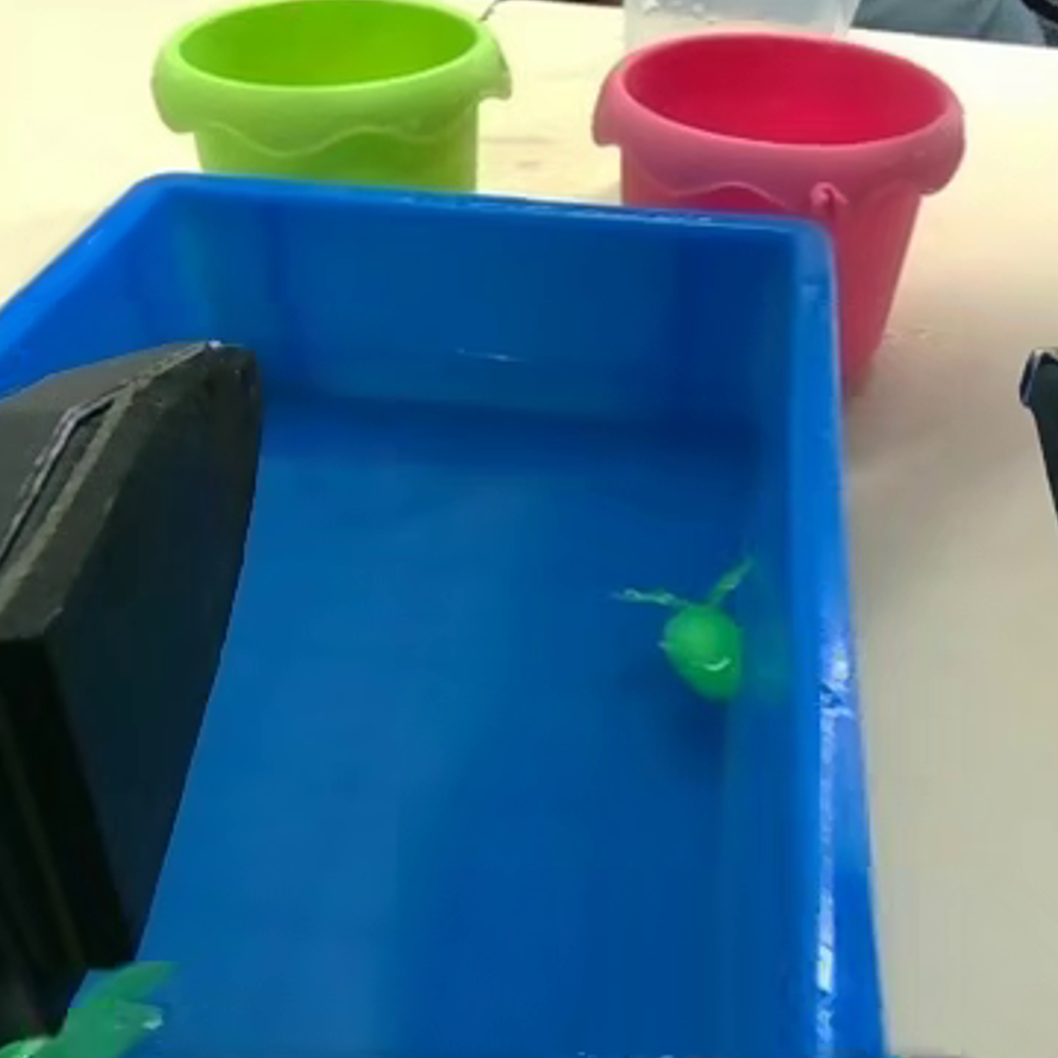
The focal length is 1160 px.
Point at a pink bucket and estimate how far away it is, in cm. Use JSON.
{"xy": [745, 151], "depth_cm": 31.3}
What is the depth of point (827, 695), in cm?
17.3
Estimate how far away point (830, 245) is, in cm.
29.0
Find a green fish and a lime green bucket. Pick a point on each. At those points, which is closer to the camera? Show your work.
Green fish: at (697, 636), depth ≈ 24.1 cm
Lime green bucket: at (404, 83), depth ≈ 34.6 cm
Compare the depths: 24.1 < 34.6
Closer: green fish
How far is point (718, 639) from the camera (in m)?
0.241
